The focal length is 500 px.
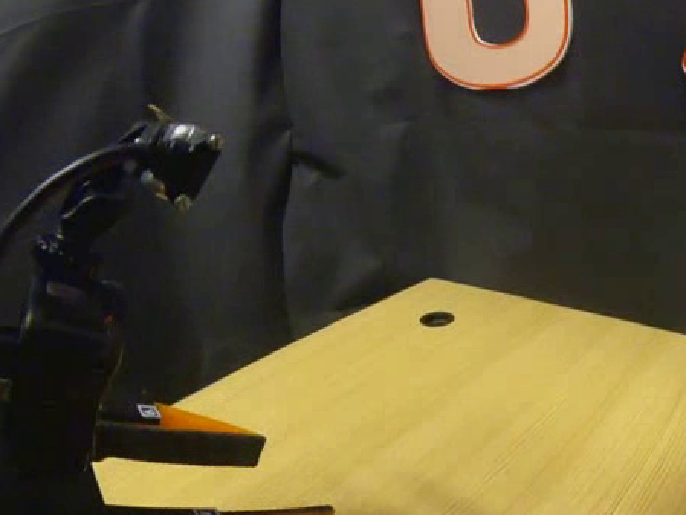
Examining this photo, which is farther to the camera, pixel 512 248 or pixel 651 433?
pixel 512 248

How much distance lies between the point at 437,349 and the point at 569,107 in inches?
15.59

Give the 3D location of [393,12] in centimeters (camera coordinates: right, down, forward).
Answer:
(3.6, -45.9, 72.3)

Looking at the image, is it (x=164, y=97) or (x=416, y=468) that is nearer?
(x=416, y=468)

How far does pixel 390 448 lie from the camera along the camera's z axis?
45.6cm

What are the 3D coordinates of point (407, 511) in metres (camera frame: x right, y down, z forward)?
(0.041, 0.242, 0.365)

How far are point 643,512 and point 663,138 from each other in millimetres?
449

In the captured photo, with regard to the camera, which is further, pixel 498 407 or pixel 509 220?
pixel 509 220

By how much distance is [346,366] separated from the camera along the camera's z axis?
64.1cm

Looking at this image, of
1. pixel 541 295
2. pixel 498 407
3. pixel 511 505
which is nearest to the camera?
pixel 511 505

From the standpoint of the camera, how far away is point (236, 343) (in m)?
0.838

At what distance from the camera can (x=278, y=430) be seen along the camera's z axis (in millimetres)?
530

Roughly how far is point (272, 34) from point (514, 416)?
0.785m

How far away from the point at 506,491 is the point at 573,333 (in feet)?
1.001

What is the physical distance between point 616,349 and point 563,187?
25.3cm

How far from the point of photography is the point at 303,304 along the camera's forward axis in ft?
2.878

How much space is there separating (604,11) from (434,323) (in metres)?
0.533

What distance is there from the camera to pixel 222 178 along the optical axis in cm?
77.6

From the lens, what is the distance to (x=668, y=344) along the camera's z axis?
0.499m

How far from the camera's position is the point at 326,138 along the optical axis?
0.802m

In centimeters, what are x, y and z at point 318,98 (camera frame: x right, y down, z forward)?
(-6.1, -29.8, 78.8)

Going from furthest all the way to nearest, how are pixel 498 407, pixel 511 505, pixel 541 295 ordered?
pixel 541 295 → pixel 498 407 → pixel 511 505

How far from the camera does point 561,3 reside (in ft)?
1.622
